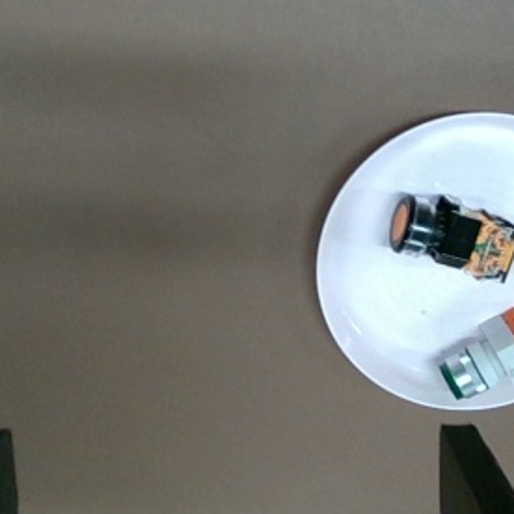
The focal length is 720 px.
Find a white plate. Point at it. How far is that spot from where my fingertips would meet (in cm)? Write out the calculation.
Where the fingertips would meet: at (226, 440), depth: about 16.4 cm
White plate: at (401, 313), depth: about 44.3 cm
Forward = object depth - fingertip depth = 44.3 - 16.4 = 27.9 cm
Right of the fingertips: about 8.9 cm
Down from the fingertips: about 2.4 cm
Distance = sqrt(forward^2 + right^2 + down^2) = sqrt(27.9^2 + 8.9^2 + 2.4^2) = 29.4 cm
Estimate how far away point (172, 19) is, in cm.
40.8
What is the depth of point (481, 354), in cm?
42.9
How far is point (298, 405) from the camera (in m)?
0.462
